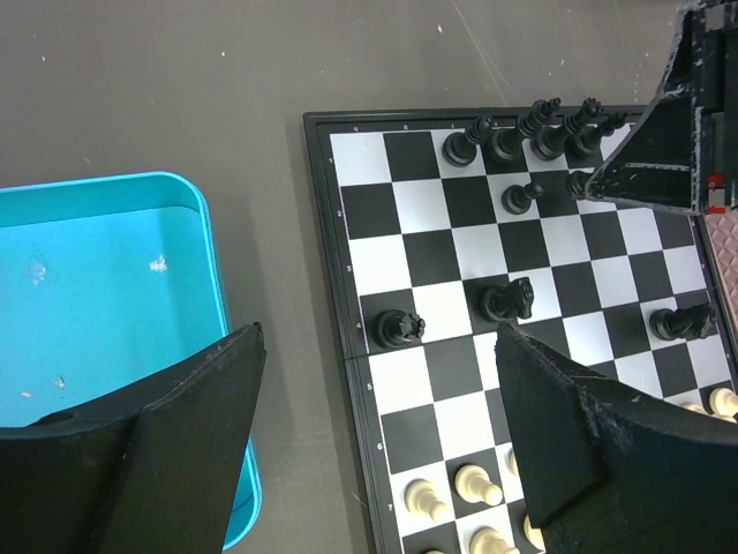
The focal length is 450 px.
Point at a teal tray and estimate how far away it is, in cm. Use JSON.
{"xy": [111, 291], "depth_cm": 25.7}
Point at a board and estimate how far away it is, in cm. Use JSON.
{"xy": [419, 231], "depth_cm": 29.6}
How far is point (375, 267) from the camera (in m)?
0.28
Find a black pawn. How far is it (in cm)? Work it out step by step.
Pixel: (459, 144)
Edge pixels: (451, 163), (481, 116)
Apparent size = √((481 - 451)² + (163 - 116)²) = 56 px
Real size ≈ 3.8 cm
Distance from the camera = focal length × real size / apparent size = 450 × 3.8 / 56 = 30.5 cm
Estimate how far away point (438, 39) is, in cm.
35.2
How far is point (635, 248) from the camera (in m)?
0.34
